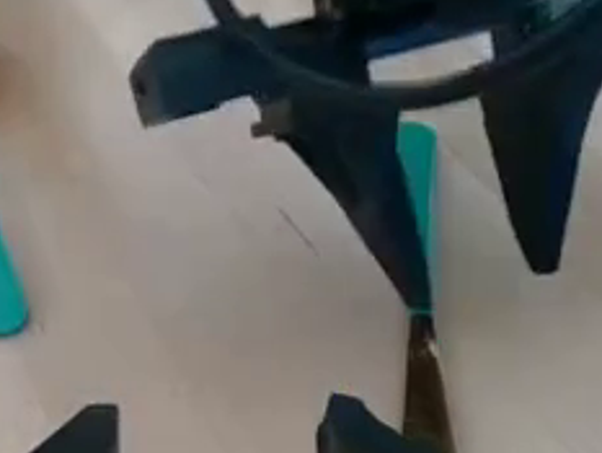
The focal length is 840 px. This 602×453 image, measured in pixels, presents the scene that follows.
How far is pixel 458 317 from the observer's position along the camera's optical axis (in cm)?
29.7

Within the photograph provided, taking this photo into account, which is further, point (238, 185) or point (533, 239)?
point (238, 185)

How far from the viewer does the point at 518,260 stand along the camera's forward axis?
0.315 meters

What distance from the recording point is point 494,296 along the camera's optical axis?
0.303 meters

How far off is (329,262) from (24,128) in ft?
0.500

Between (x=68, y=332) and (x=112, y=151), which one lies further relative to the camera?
(x=112, y=151)

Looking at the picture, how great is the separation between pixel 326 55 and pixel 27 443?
0.489ft

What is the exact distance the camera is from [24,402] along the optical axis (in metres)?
0.265

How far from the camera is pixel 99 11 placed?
427 millimetres

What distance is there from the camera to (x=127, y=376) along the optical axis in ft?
0.898

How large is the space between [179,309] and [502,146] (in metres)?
0.120

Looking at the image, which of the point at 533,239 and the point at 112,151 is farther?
the point at 112,151

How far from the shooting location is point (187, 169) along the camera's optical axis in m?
0.346

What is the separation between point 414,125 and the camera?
0.364m

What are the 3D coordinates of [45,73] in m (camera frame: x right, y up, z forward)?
(-0.121, 0.072, 0.391)

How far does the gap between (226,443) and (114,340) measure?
0.186 ft

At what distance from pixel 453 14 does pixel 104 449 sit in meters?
0.193

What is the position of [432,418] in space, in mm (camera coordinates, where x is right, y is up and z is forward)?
(40, -60, 268)

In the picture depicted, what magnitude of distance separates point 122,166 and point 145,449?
13.4 centimetres

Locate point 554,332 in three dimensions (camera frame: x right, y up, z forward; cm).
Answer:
(8.1, -3.6, 29.3)

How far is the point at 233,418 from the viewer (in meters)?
0.265
